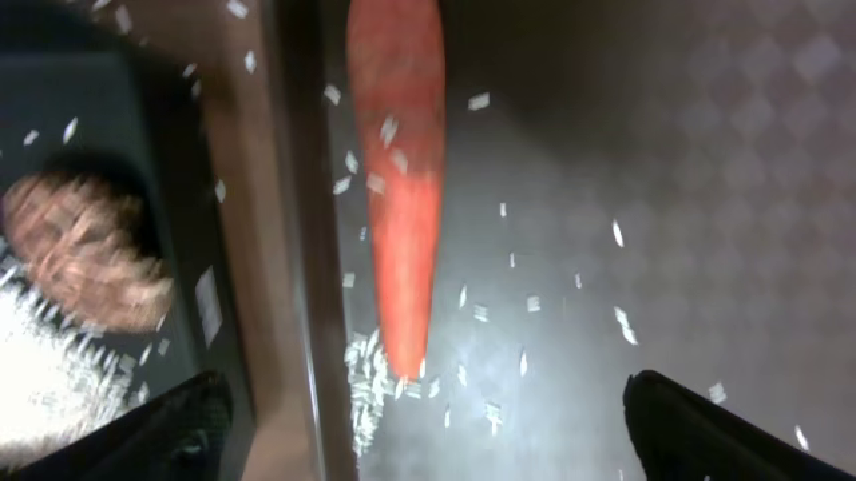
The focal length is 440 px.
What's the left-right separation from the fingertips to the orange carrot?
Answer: left by 0.009 metres
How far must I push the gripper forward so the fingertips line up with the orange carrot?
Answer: 0.060 metres
